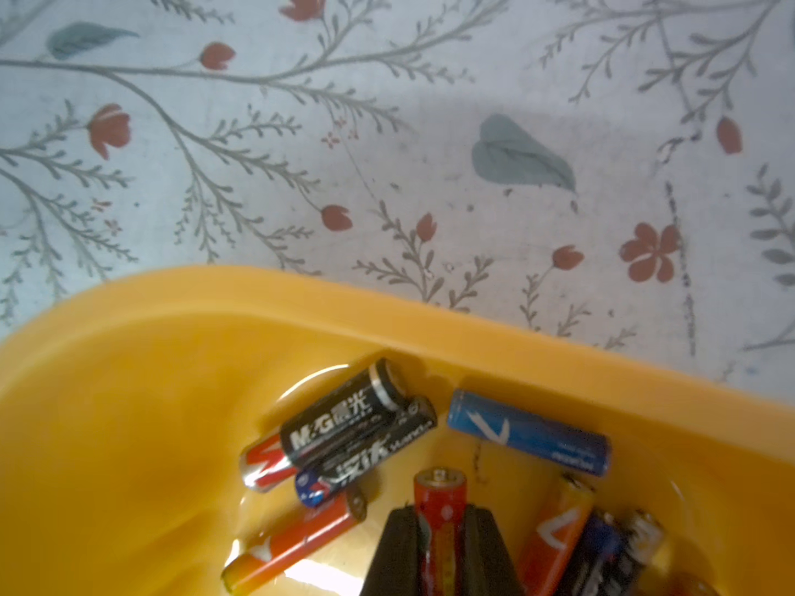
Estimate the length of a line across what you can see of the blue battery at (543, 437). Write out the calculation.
Actual size ≈ 4.3 cm
Edges: (450, 407), (610, 459)
Apparent size = √((610 - 450)² + (459 - 407)²) = 168 px
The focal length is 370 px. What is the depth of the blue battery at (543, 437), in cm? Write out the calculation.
Depth = focal length × actual size / apparent size = 370 × 4.3 / 168 = 9.5 cm
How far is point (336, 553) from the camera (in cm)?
11.2
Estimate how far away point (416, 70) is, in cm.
11.4
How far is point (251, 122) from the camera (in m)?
0.12
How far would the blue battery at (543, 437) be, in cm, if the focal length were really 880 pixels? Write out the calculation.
Depth = focal length × actual size / apparent size = 880 × 4.3 / 168 = 22.5 cm
